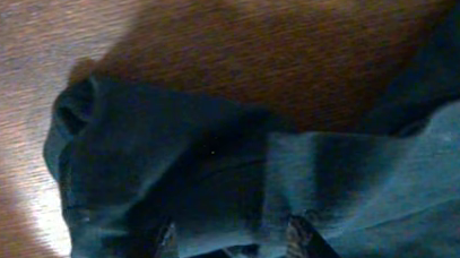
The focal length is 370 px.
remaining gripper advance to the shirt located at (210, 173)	3.6 cm
